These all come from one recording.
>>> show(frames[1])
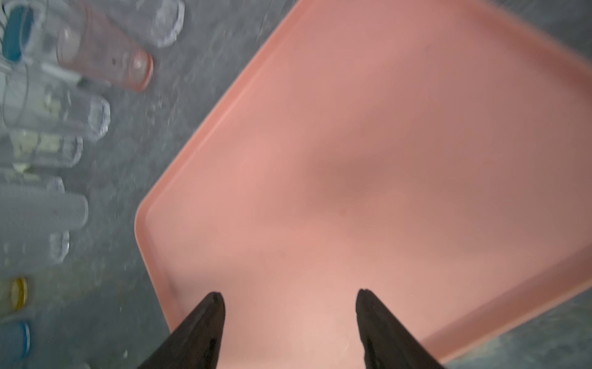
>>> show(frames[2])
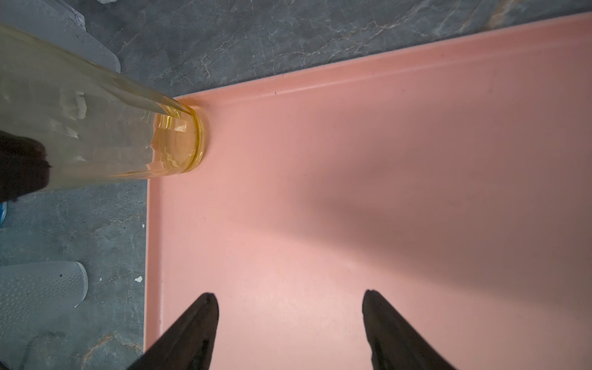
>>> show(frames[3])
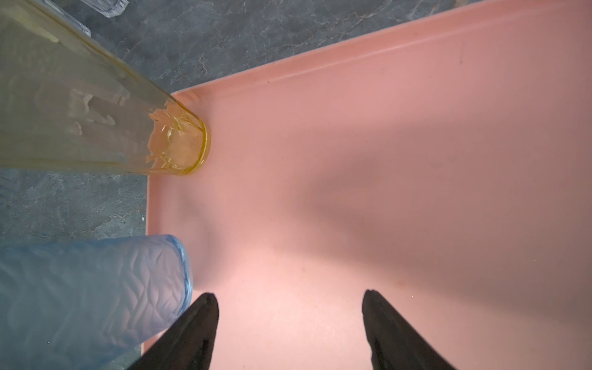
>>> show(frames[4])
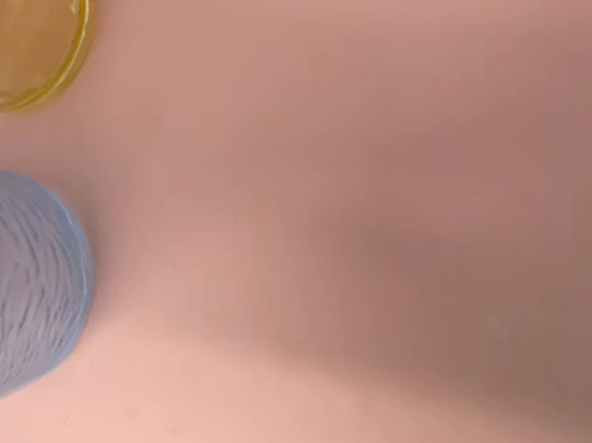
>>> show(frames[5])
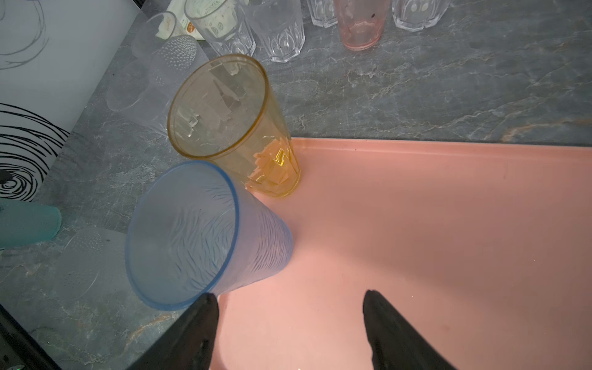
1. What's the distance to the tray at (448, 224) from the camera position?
203 mm
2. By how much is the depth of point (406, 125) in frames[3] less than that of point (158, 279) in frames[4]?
42 mm
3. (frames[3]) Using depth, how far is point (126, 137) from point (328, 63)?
154 mm
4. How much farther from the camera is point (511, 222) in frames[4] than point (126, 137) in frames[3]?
43 mm
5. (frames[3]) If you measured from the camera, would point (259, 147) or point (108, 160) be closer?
Point (108, 160)
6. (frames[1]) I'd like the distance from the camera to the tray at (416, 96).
157 mm
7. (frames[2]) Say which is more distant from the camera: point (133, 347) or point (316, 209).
Point (133, 347)
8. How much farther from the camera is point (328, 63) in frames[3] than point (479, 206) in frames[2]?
43 mm
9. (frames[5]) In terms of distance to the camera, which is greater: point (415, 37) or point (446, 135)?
Point (415, 37)
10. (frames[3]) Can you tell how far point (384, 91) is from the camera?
153 mm
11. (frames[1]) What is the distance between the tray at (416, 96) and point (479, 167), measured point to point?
64 mm
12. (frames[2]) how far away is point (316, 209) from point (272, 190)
39 mm
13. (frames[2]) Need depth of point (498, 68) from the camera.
124 mm
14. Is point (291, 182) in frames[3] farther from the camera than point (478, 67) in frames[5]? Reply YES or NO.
NO
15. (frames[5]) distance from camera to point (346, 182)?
246 mm
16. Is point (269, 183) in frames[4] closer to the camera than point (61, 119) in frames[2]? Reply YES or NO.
NO
